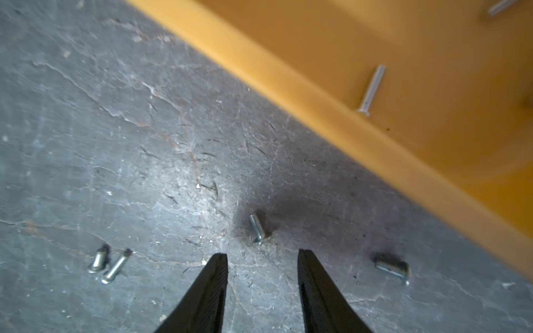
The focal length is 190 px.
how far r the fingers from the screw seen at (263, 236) 0.7 inches
